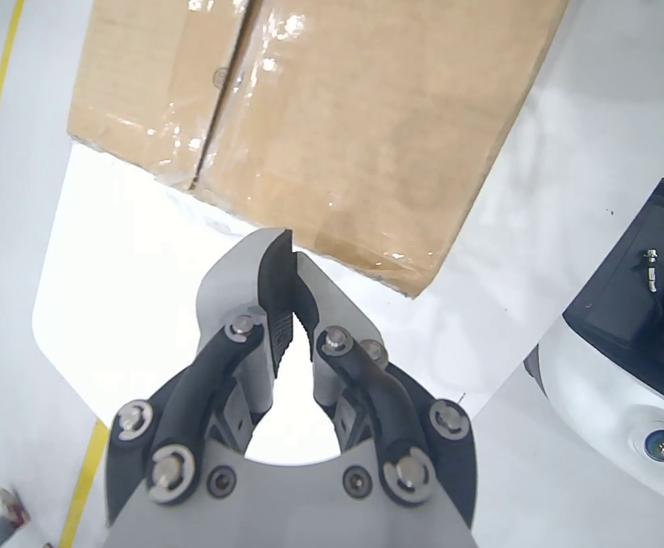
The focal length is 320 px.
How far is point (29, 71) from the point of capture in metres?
1.240

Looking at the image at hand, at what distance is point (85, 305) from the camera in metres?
0.441

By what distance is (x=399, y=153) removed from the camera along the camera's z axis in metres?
0.132

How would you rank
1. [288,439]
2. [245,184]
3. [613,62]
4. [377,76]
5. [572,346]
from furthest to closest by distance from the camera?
[572,346], [288,439], [613,62], [245,184], [377,76]

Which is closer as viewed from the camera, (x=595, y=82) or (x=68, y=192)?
(x=595, y=82)

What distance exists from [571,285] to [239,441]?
0.892 ft

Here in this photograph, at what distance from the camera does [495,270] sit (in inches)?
10.75

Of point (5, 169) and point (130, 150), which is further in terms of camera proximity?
point (5, 169)

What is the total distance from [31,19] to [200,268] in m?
1.951

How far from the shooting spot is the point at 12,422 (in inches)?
63.31

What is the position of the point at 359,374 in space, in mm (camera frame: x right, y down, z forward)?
(7, 26, 85)

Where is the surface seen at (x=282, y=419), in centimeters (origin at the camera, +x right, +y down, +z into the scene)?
(-5.5, 16.1, 35.8)

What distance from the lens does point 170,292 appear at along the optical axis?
0.383 meters

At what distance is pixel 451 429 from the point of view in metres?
0.076

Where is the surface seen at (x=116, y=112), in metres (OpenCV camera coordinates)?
(-0.130, -0.098, 0.172)

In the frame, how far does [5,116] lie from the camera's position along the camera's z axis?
1.327 meters

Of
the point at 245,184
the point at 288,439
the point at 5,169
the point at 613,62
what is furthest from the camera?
the point at 5,169

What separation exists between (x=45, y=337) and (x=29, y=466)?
1.971 metres

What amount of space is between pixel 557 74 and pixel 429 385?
10.61 inches

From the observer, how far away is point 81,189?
409mm

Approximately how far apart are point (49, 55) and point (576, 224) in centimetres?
198.1

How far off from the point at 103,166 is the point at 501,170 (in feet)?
1.533

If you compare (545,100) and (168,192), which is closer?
(545,100)
